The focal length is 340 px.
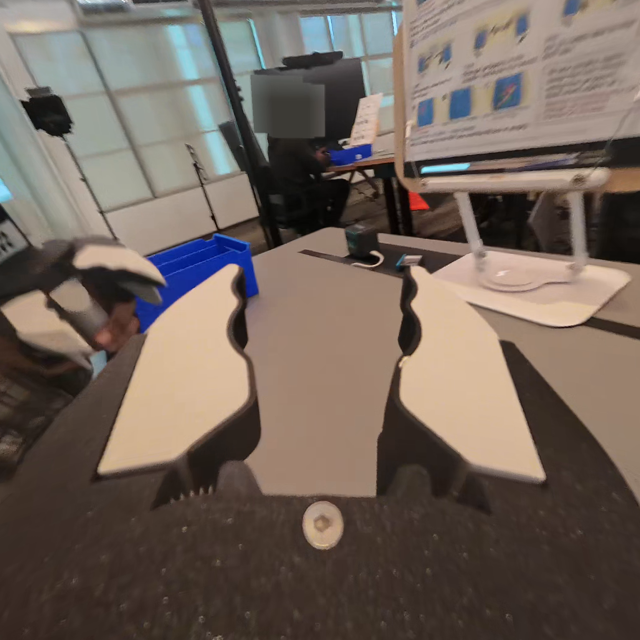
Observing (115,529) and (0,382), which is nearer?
(115,529)

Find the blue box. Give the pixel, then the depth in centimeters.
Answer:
(203, 264), 57.7 centimeters

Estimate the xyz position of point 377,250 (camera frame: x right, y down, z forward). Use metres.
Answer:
(0.121, -0.150, 0.699)

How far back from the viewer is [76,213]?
13.151 feet

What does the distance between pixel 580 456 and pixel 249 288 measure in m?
0.622

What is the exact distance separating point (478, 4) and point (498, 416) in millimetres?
471

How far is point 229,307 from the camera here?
0.101 metres

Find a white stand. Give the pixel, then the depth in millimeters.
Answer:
(533,282), 448 millimeters

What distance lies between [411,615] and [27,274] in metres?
0.339

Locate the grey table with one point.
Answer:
(575, 390)

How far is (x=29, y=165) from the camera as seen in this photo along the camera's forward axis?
363.1 cm

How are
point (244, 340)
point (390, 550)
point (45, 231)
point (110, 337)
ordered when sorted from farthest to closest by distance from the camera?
point (45, 231) > point (110, 337) > point (244, 340) > point (390, 550)

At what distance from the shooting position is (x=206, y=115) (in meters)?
4.732

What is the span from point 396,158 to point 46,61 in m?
5.329

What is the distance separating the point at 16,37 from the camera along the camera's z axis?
349.5cm

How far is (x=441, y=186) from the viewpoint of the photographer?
0.432m

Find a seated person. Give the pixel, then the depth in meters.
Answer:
[303, 178], 2.616 meters

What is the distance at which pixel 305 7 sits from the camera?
14.751 ft

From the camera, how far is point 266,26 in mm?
4641

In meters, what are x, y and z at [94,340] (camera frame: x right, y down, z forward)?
(-0.201, 0.016, 0.306)

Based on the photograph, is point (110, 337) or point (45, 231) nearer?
point (110, 337)

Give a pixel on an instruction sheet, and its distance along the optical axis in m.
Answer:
(533,21), 0.304 m
